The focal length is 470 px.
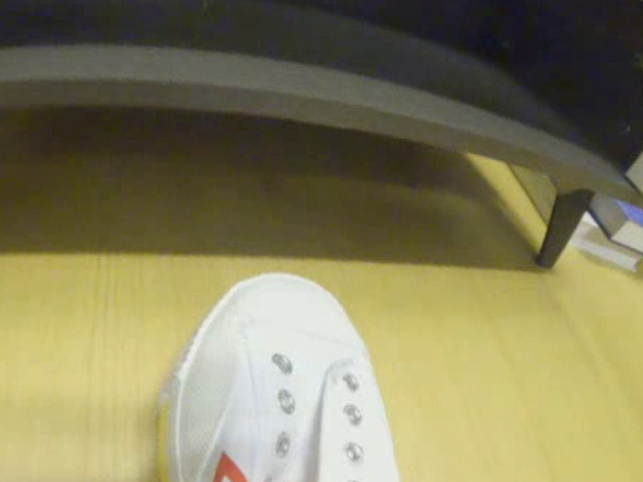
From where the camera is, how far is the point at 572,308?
1.194ft

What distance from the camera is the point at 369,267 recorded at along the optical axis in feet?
0.983

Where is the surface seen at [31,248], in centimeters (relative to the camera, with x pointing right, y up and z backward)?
(-15.9, 0.0, -21.9)

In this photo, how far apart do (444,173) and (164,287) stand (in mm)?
312

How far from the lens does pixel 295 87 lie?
0.623 feet

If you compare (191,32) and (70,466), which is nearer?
(70,466)

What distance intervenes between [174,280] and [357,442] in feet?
0.459

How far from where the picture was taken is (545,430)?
0.251 m

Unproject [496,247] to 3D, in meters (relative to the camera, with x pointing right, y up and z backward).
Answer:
(0.152, -0.002, -0.380)

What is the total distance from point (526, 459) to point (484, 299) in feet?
0.435

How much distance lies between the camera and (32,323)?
0.187 metres

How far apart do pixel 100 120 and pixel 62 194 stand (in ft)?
0.354

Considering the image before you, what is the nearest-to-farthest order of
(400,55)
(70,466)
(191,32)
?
(70,466) < (191,32) < (400,55)

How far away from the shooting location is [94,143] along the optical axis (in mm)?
306

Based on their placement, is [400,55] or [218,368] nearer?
[218,368]

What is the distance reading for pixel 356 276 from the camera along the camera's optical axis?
289 millimetres

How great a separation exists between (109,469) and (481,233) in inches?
13.63

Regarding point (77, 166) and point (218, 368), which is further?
point (77, 166)

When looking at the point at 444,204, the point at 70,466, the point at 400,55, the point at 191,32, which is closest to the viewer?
the point at 70,466

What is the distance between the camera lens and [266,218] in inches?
11.86

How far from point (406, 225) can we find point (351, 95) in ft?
0.555

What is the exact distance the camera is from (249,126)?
0.385 metres

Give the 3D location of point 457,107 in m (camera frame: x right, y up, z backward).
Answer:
(0.078, 0.085, -0.242)
